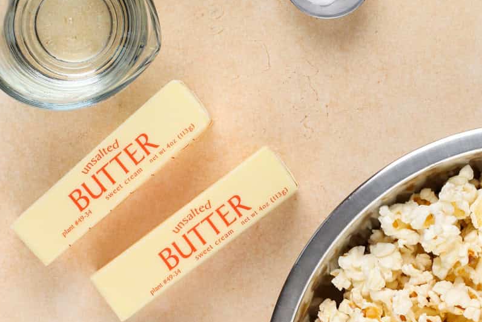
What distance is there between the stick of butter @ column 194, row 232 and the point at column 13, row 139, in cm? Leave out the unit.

12.7

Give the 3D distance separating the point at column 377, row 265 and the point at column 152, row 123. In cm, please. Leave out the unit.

14.1

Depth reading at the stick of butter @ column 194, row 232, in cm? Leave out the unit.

61.9

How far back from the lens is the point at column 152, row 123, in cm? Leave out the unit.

61.4

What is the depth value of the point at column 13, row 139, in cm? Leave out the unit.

66.5

